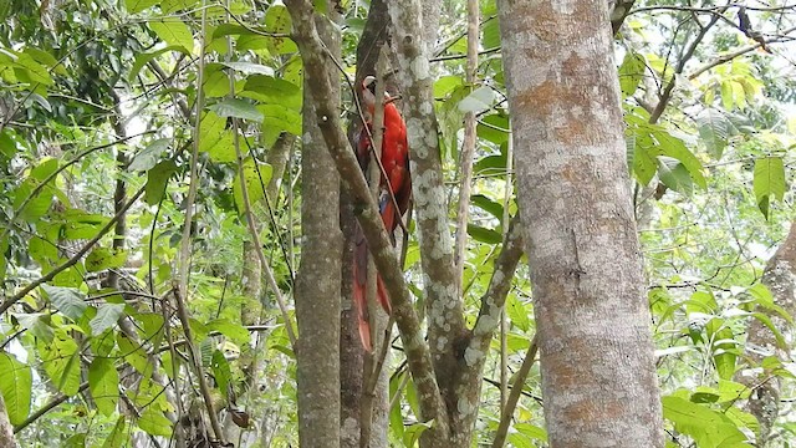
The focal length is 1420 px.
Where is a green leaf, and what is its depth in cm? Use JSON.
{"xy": [769, 182], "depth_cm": 395.6}
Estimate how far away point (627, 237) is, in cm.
278.9
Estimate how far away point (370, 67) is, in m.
3.901
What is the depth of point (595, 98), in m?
2.879
